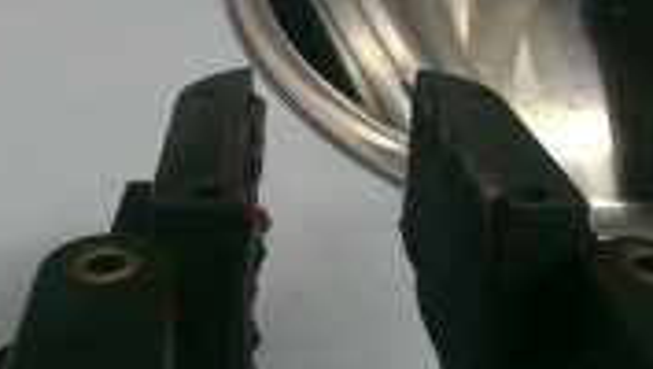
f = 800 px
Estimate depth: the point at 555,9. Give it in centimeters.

22 centimeters

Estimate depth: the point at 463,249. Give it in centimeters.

9 centimeters

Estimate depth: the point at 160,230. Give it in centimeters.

7 centimeters

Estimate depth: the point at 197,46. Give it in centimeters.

18 centimeters

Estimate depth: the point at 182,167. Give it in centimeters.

8 centimeters

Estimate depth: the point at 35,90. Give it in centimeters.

16 centimeters

